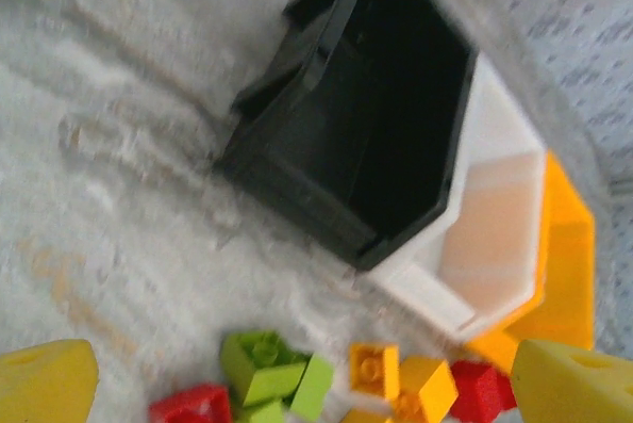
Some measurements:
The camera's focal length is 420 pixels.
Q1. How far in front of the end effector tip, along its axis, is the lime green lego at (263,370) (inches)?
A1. Around 3.2 in to go.

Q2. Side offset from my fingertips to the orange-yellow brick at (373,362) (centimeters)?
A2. Close to 4.7 cm right.

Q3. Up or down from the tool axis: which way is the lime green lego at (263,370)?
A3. It's down in the gripper's frame.

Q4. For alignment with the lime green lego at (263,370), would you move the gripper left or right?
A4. For the lime green lego at (263,370), it's left.

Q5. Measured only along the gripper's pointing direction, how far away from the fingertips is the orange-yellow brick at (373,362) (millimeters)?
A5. Roughly 134 mm.

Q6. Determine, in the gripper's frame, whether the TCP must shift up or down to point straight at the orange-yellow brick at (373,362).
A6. You'd move down.

